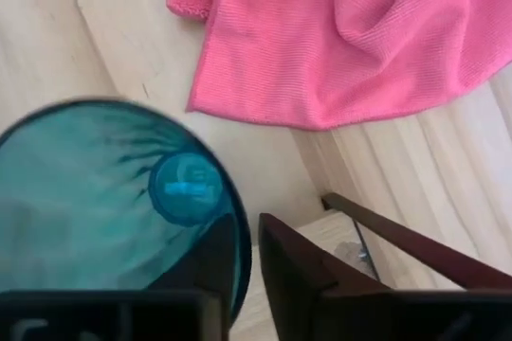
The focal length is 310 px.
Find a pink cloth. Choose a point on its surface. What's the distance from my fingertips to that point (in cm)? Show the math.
Where the fingertips would meet: pixel (251, 225), depth ≈ 10.9 cm
Pink cloth: pixel (315, 64), depth ≈ 22.0 cm
Forward = object depth − fingertip depth = 22.0 − 10.9 = 11.1 cm
Right of the fingertips ≈ 5.7 cm
Down from the fingertips ≈ -9.7 cm
Straight-line distance = √(forward² + right² + down²) = √(11.1² + 5.7² + (-9.7)²) = 15.8 cm
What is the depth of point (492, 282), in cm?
8.0
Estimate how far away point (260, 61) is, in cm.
22.9
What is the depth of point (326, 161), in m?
0.240
